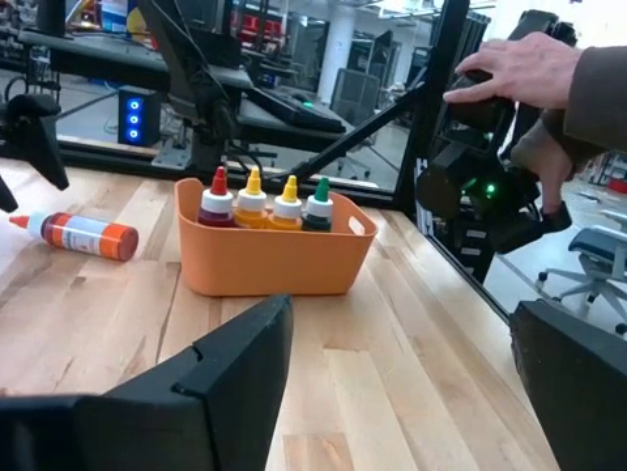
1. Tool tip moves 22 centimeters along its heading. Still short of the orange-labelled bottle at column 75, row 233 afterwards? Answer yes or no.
Yes
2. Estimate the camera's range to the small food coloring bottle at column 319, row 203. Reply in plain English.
That's 46 centimeters.
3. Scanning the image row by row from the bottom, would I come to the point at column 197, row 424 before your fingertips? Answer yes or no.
Yes.
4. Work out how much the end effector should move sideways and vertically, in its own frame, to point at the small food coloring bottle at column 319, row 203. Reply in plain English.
Move 6 centimeters to the left and 6 centimeters down.
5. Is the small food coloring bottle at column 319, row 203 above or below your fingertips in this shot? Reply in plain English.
The small food coloring bottle at column 319, row 203 appears above the fingertips in the shot.
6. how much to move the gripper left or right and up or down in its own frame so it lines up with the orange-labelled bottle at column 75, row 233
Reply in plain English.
The sideways and vertical offset from the gripper's axis to the orange-labelled bottle at column 75, row 233 is 31 centimeters to the left and 8 centimeters down.
